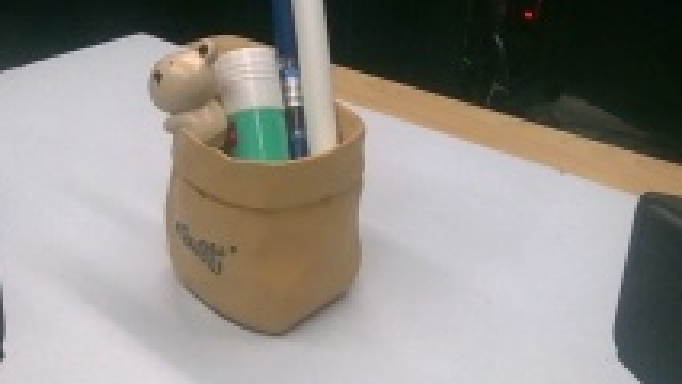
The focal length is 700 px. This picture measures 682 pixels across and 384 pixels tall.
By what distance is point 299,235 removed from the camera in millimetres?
257

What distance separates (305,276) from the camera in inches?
10.54

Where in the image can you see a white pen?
[305,17]

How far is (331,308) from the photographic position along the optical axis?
0.295m

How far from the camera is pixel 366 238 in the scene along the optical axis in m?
0.345

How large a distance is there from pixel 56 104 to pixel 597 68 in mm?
1760

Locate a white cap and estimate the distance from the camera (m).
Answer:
(248, 97), 0.273 m

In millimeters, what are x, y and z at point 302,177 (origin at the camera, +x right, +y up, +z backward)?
(-14, 5, -244)

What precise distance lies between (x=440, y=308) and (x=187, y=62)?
14.5 centimetres

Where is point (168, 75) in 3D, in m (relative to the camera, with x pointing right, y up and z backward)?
(-0.065, 0.044, -0.255)

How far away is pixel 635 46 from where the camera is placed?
72.98 inches

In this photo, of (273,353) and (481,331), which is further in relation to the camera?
(481,331)

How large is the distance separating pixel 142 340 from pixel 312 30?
142mm

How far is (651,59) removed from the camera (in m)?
1.819

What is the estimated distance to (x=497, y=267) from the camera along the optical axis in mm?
330

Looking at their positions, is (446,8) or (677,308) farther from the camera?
(446,8)

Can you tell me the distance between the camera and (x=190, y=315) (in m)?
0.285

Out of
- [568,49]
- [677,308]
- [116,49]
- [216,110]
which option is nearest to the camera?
[677,308]

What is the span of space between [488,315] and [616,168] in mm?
207
